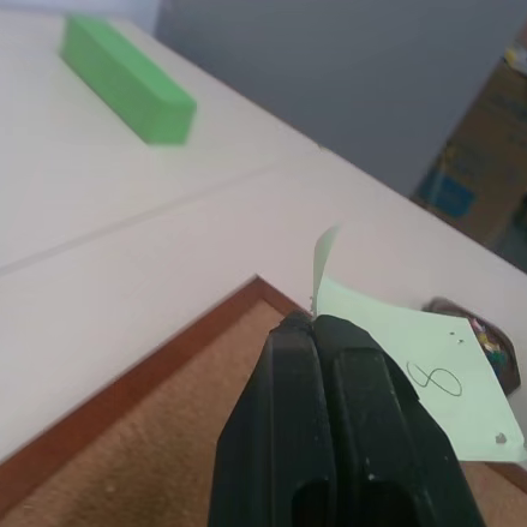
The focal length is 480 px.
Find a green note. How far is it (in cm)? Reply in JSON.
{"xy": [151, 105], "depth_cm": 43.4}
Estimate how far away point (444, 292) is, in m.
0.47
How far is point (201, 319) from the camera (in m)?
0.29
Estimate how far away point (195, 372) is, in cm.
25.7
